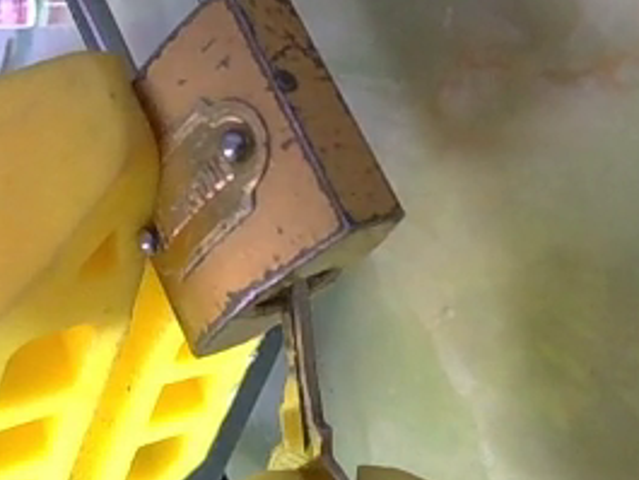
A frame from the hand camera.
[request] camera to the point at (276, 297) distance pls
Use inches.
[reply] 3.8 in
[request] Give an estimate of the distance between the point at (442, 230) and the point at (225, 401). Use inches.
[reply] 1.4 in
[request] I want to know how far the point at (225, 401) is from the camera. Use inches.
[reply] 4.9 in
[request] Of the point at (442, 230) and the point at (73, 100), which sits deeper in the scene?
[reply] The point at (442, 230)
